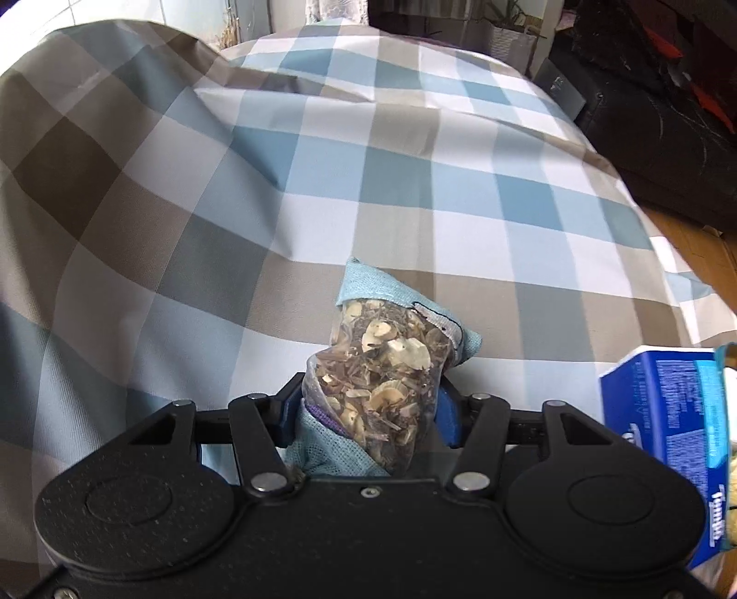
whether the point at [628, 195] is farther from the viewer than the point at [250, 177] Yep.
Please report the distance between the lens and the point at [448, 175]. No need to be exact. ~0.29 meters.
Checking: how far is the point at [581, 355] from the point at [537, 340]? No need to be exact. ~0.04 meters.
What's the z-distance of the point at [504, 337] from the camera? No need to be exact. ~0.22 meters.
How far is the point at [628, 195] to the point at [599, 415]? No need to be exact. ~0.29 meters.
Report the depth value at the point at [537, 340]. No need to be exact. ~0.22 meters.
